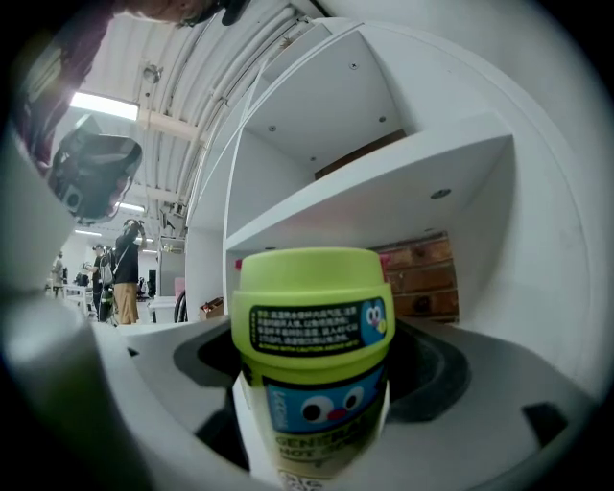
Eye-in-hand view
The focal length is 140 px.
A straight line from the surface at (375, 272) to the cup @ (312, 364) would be 6.9 cm long.
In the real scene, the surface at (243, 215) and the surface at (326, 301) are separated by 18.5 cm, point to point.
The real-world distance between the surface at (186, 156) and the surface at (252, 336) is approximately 245.2 cm.
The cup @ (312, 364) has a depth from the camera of 6.1 cm.
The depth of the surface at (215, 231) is 77.4 cm.
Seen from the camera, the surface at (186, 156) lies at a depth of 141.5 cm.
